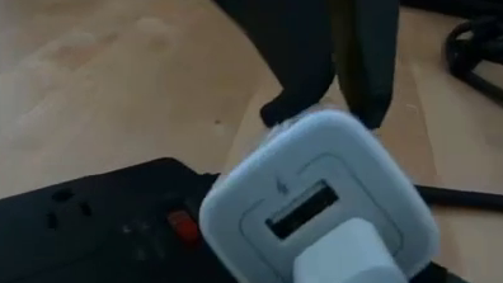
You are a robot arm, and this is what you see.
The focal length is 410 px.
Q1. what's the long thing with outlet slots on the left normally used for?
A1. it's used to power several devices from a single wall outlet.

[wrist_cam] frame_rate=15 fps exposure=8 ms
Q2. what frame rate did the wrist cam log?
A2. 15 fps

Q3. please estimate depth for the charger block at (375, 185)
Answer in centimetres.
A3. 8.0 cm.

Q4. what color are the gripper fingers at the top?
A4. they're black or very dark.

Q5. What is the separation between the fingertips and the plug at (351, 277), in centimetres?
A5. 3.9 cm.

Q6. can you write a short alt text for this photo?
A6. a white usb charger sits in front of dark gripper fingers, with a black power strip on a wooden surface.

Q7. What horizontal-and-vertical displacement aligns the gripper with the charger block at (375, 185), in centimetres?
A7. Right by 1.2 cm; up by 2.4 cm.

